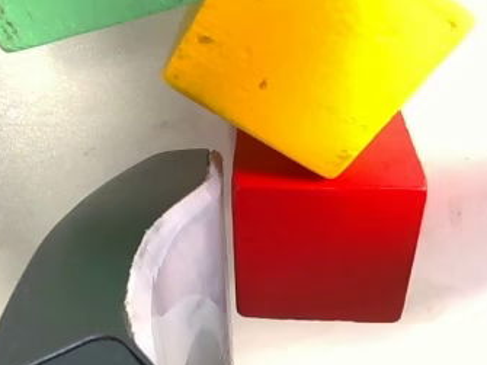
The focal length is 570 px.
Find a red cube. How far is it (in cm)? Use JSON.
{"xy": [323, 245], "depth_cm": 12.4}
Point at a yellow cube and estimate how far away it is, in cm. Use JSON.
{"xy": [316, 34], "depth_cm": 9.7}
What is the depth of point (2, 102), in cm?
15.6
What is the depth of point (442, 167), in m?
0.156
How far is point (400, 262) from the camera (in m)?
0.124
